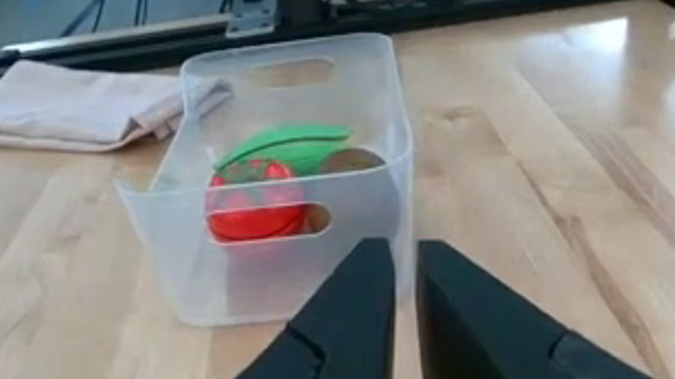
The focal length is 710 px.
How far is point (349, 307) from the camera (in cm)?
8.1
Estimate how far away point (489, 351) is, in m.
0.07
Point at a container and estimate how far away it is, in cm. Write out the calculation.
Pixel: (266, 288)
Edge pixels: (125, 201), (409, 165)
Apparent span = √((409 − 125)² + (201 − 165)²) = 286 px
True span ≈ 13.1 cm
Depth = focal length × true span ÷ apparent span = 710 × 13.1 ÷ 286 = 32.5 cm
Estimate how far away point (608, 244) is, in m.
0.37
